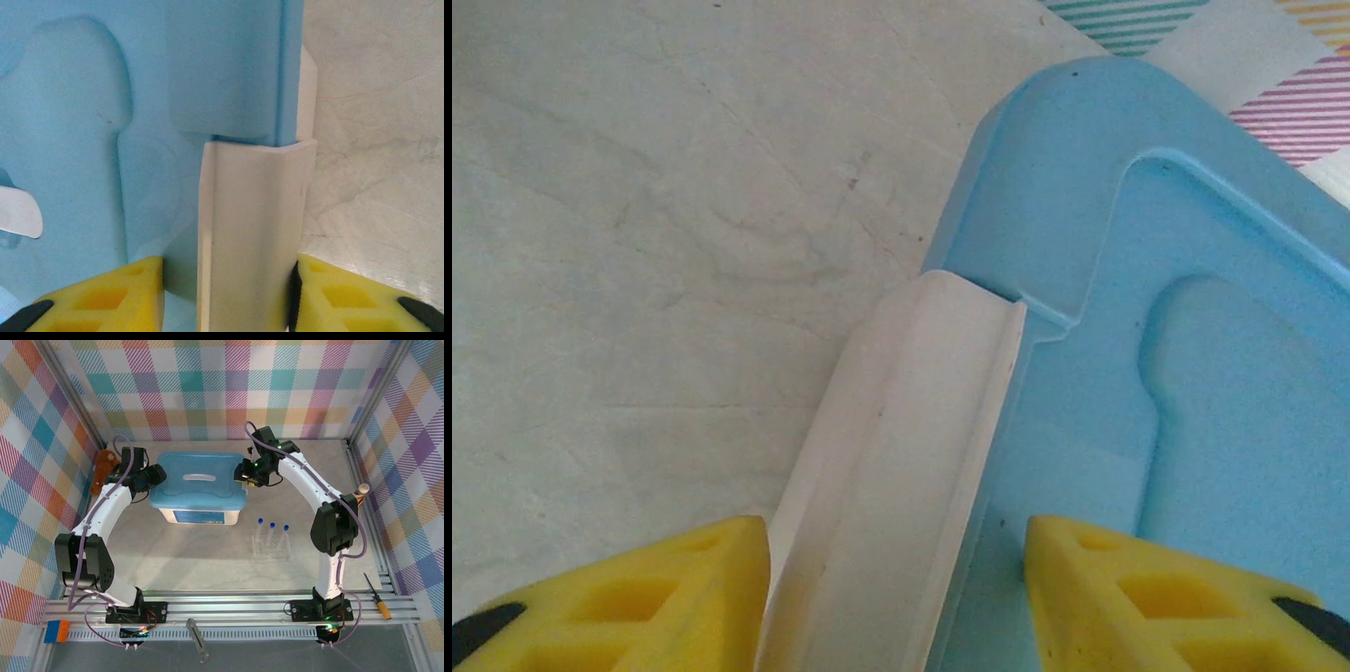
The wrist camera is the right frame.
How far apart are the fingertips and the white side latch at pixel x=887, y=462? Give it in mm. 15 mm, roughly.
